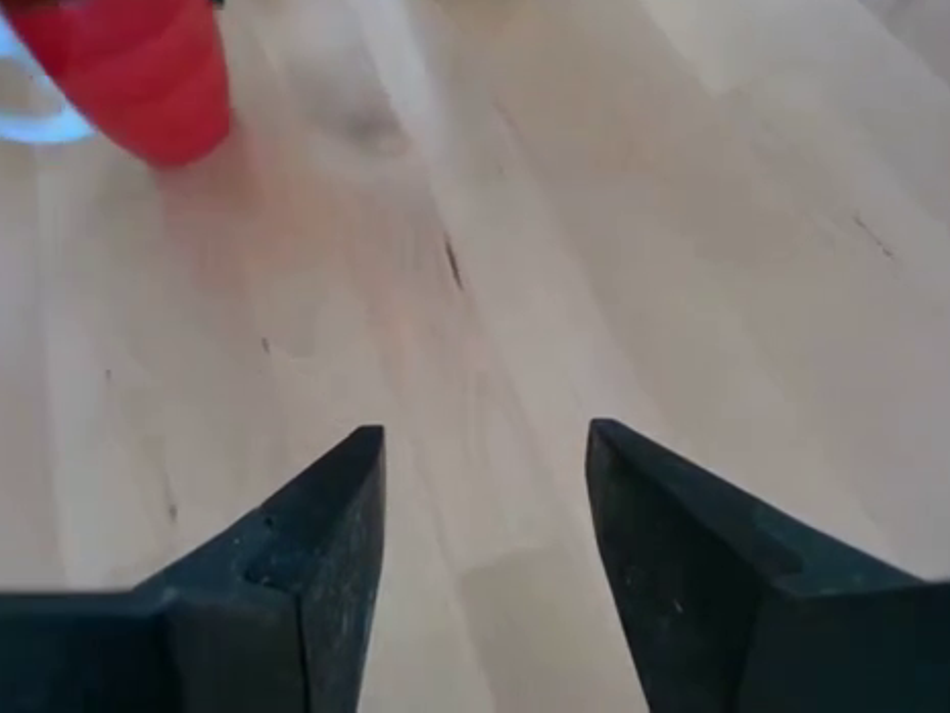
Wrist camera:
Along the hand's own axes, what displacement gets it to the red mug near <119, 41>?
13.4 centimetres left; 7.7 centimetres up; 19.4 centimetres forward
